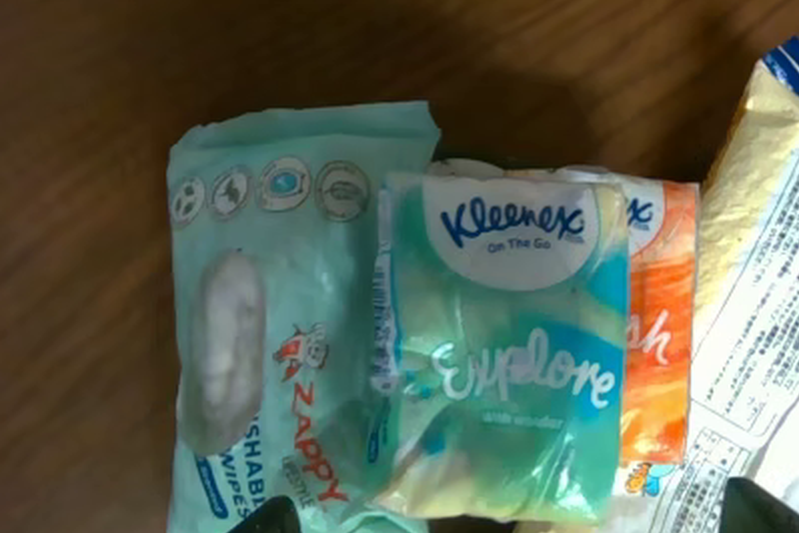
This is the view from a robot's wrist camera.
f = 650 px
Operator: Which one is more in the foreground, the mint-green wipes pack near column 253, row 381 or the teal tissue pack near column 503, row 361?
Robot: Looks like the teal tissue pack.
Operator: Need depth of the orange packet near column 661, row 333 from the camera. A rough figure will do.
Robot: Somewhere near 16 centimetres.
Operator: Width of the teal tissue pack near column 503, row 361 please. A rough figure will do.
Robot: Around 5 centimetres across.
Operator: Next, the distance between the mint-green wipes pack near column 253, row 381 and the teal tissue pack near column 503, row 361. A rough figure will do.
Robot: Best guess: 6 centimetres.
